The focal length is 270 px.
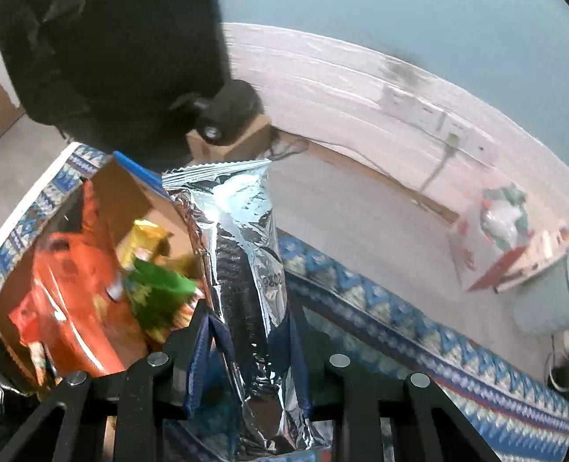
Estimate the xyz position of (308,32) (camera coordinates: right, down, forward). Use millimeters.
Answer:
(81, -517, 574)

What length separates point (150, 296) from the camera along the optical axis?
21.1 centimetres

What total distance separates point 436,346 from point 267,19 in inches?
31.88

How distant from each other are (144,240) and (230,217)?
228 mm

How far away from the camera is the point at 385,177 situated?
2.753 feet

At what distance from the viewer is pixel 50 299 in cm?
11.9

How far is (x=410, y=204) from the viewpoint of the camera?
2.672 feet

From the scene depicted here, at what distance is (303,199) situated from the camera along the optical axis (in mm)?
825

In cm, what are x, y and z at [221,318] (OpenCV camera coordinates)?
(-2.4, 3.3, 9.7)

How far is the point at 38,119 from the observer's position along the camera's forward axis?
1.691 ft

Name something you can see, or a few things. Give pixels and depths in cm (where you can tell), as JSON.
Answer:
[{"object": "pale bucket", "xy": [557, 304]}, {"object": "red-and-white bag", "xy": [495, 229]}, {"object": "orange bag", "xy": [71, 291], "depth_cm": 12.7}, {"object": "box", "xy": [128, 185], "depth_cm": 29.2}, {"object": "green bag", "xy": [159, 291], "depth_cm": 21.6}, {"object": "long silver foil snack pack", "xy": [247, 282], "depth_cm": 9.7}]

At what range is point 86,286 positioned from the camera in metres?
0.136

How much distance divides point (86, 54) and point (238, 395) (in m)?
0.658

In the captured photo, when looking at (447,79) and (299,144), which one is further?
(299,144)

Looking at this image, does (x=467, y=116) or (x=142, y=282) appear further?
(x=467, y=116)

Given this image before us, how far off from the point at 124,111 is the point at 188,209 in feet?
2.140

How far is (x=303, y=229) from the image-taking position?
2.546 ft
